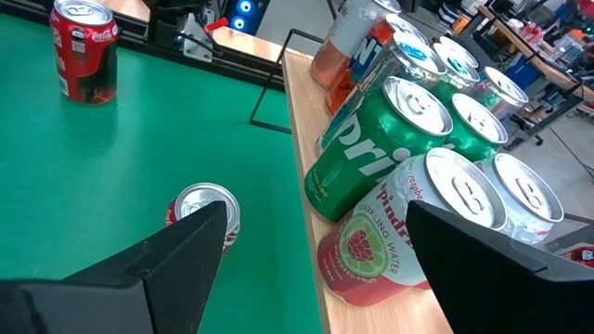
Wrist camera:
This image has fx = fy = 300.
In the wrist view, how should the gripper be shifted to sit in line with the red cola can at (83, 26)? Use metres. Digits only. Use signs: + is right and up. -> [-0.240, 0.081]
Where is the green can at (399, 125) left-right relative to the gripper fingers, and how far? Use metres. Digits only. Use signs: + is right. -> 0.055
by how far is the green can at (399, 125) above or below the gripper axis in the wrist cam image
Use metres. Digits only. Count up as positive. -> 0.011
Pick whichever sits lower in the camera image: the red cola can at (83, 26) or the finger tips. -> the finger tips
